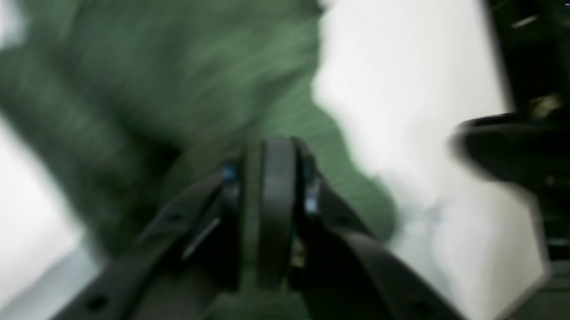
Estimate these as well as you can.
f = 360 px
In this photo, does the spot at (x=121, y=227) lie less than 20 cm from the point the shot was taken from?
Yes.
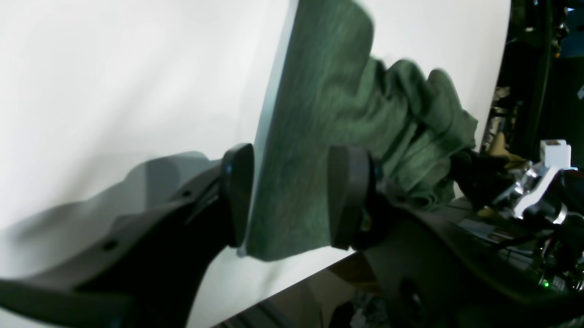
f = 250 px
In this photo, does the spot at (x=332, y=109) lie less than 32 cm from the point the shot was taken from?
Yes.
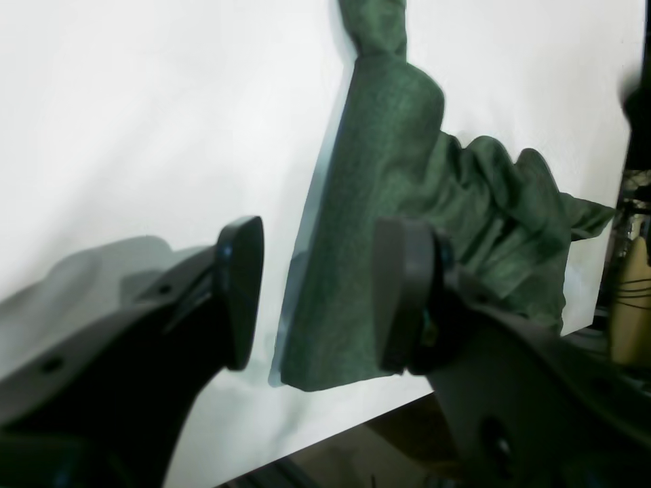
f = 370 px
In this photo, does the spot at (x=155, y=93) lie less than 7.2 cm from the point the shot was taken from?
No.
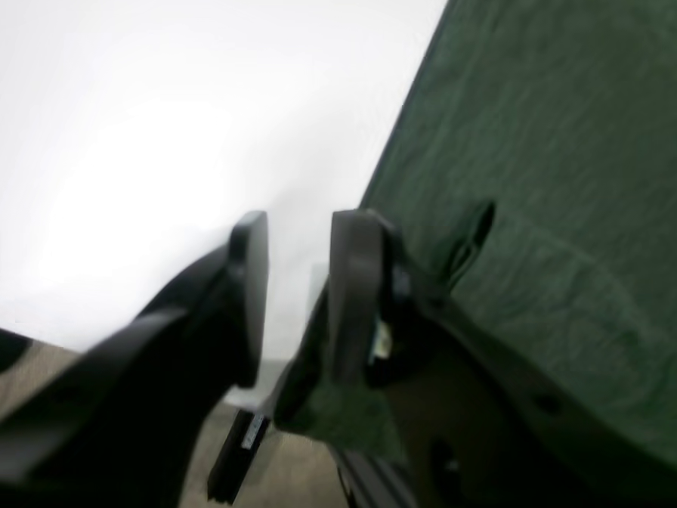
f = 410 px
In this photo, does the spot at (x=539, y=77) lie less than 10 cm from the point the shot was taken from?
No.
